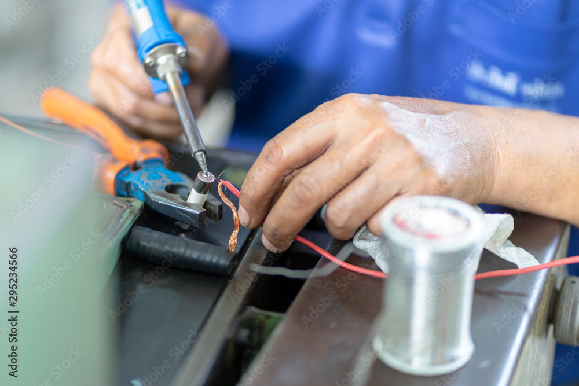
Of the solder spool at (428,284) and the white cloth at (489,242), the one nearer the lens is the solder spool.
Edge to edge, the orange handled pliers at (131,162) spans 4.7 centimetres.
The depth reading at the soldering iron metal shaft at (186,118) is 51.3 centimetres.
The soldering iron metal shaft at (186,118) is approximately 1.0 centimetres in width.
